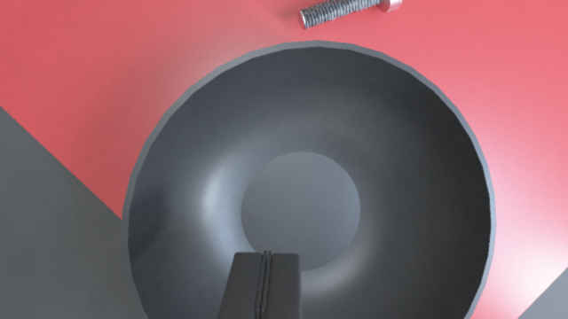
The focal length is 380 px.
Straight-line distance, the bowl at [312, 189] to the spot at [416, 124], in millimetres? 71
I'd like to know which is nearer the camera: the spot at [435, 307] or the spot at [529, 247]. spot at [435, 307]
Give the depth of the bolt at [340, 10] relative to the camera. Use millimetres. 215
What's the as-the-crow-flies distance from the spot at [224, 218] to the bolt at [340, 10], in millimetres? 138
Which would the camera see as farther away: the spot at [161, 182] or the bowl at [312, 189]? bowl at [312, 189]
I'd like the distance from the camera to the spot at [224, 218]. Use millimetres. 224
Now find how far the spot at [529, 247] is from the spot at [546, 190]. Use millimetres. 40
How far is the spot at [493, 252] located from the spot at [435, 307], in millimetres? 43
